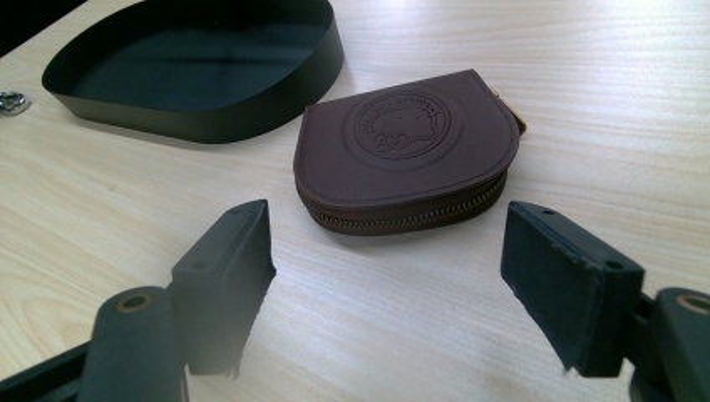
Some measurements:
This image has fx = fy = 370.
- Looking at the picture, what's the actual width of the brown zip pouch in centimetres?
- 10.5 centimetres
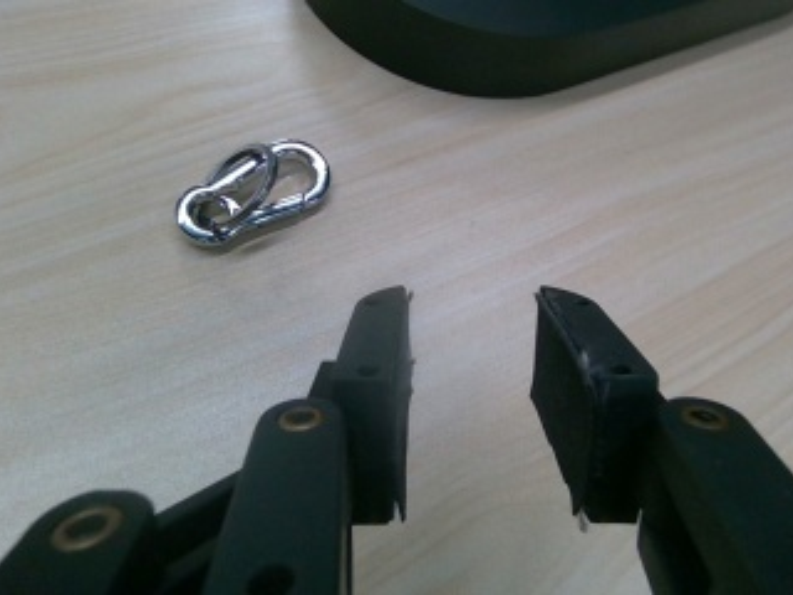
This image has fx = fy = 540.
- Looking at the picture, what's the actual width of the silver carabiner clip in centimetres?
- 2.7 centimetres
